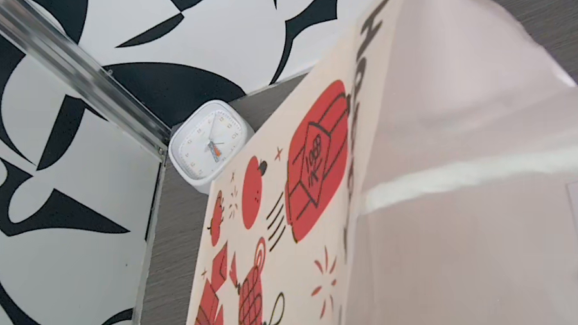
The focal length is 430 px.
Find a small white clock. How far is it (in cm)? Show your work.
Pixel: (216, 132)
Endpoints: (181, 175), (232, 108)
Span in the image = √((232 − 181)² + (175 − 108)²) = 84 px
True span ≈ 9.3 cm
Depth = focal length × true span ÷ span in the image = 430 × 9.3 ÷ 84 = 47.6 cm
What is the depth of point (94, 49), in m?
0.547
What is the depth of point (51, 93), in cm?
52.0
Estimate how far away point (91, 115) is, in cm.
56.6
